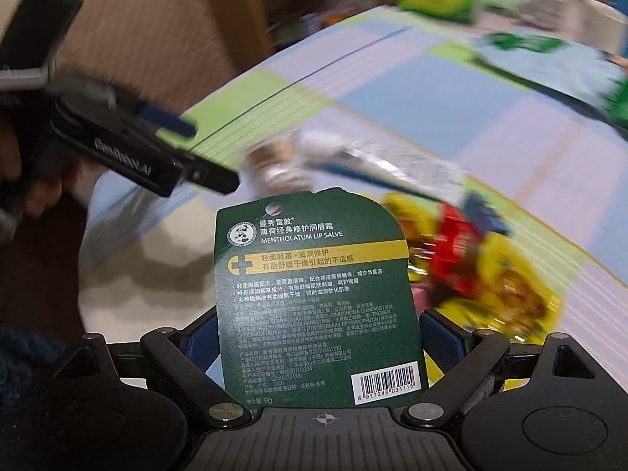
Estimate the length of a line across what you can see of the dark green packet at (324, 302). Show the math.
Physical size ≈ 6.6 cm
Endpoints: (217, 315), (411, 292)
Size in pixels = √((411 - 217)² + (315 - 292)²) = 195 px
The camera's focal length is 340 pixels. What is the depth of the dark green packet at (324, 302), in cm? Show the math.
Depth = focal length × physical size / size in pixels = 340 × 6.6 / 195 = 11.5 cm
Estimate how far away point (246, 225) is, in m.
0.121
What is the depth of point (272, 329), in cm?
10.7
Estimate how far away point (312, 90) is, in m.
0.365
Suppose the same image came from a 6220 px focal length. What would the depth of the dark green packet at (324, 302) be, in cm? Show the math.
Depth = focal length × physical size / size in pixels = 6220 × 6.6 / 195 = 210.5 cm
